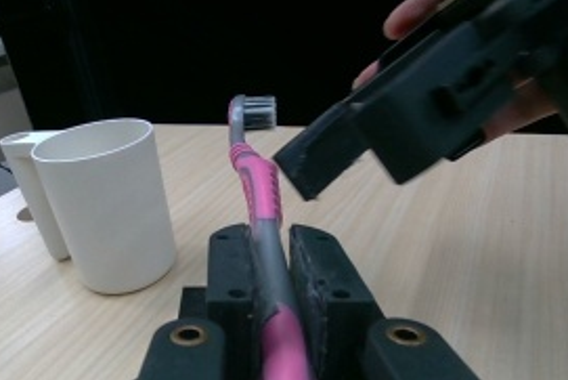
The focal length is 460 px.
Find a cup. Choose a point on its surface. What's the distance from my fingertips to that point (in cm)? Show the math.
Where the fingertips would meet: pixel (271, 261), depth ≈ 11.4 cm
Cup: pixel (97, 166), depth ≈ 25.2 cm
Forward = object depth - fingertip depth = 25.2 - 11.4 = 13.8 cm
Right of the fingertips ≈ -8.5 cm
Down from the fingertips ≈ -4.3 cm
Distance = √(forward² + right² + down²) = √(13.8² + (-8.5)² + (-4.3)²) = 16.8 cm
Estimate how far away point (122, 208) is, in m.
0.269
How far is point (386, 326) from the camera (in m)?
0.074
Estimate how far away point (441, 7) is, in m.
0.195
